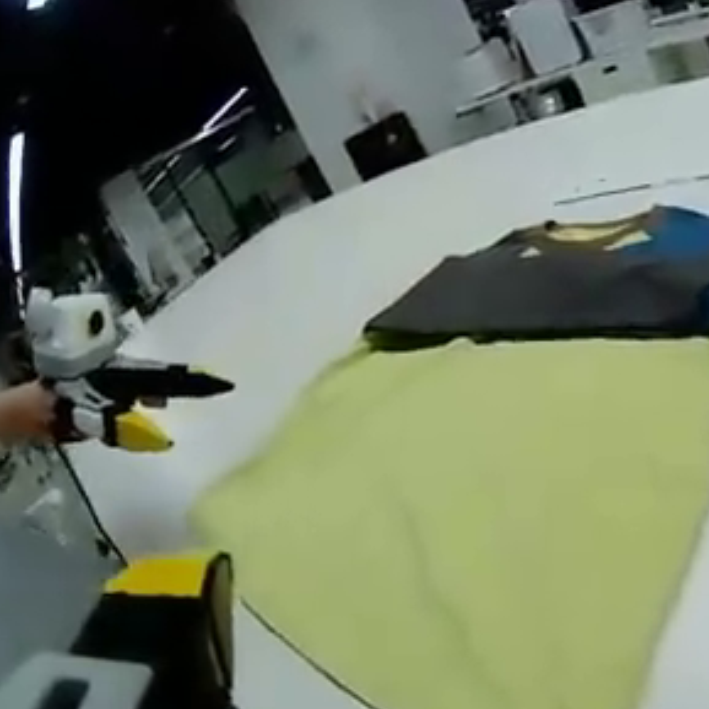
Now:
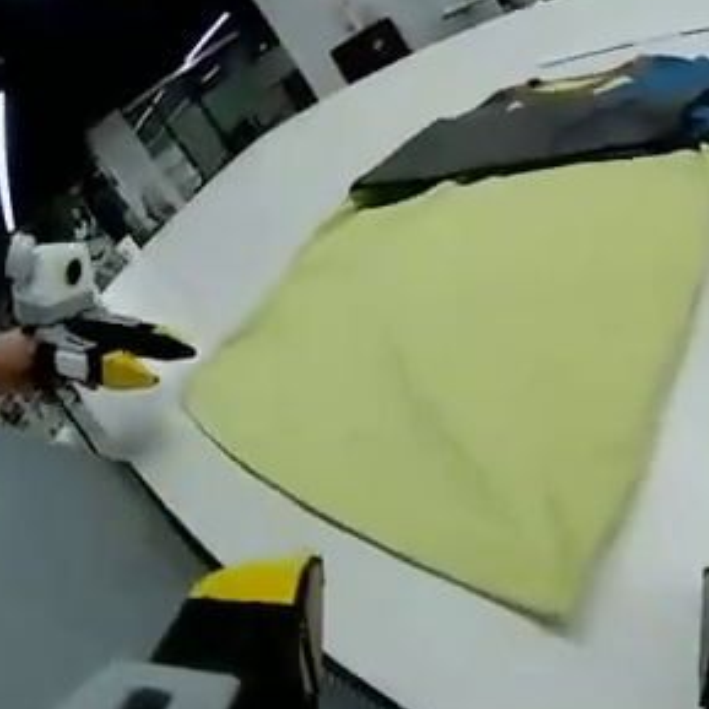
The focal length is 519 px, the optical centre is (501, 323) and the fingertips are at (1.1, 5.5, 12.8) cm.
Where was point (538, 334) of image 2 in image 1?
[551, 536]
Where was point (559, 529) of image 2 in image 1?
out of view
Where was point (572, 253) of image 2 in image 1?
[587, 449]
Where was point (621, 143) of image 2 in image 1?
[638, 322]
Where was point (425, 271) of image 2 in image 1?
[440, 441]
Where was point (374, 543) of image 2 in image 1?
out of view
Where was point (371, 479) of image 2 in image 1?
[386, 656]
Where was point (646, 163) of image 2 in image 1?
[661, 346]
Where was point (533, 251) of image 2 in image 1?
[548, 440]
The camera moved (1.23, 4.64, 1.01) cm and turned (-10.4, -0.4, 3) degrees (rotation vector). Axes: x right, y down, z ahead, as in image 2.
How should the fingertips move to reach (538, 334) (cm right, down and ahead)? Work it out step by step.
In image 1: (551, 536)
Lens distortion: too large to triangulate
Depth by eye ≈ 21.3 cm
Right of the camera = (x - centre x) × depth / focal length = (538 - 501) × 21.3 / 519 = 1.5 cm
Down from the camera = (y - centre y) × depth / focal length = (334 - 323) × 21.3 / 519 = 0.5 cm
Offset = (right, down, depth) - fingertips = (1.5, 0.5, 21.3) - (1.1, 5.5, 12.8) = (0.4, -5.0, 8.5) cm
Between the fingers? no
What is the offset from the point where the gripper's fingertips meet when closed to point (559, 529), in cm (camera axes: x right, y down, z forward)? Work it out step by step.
In image 1: out of view, so can't triangulate
Depth by eye ≈ 14.7 cm
Right of the camera ≈ 1.8 cm
Down from the camera ≈ 6.2 cm
Offset = (right, down, depth) - fingertips = (1.8, 6.2, 14.7) - (1.1, 5.5, 12.8) = (0.7, 0.7, 1.9) cm
Between the fingers? no
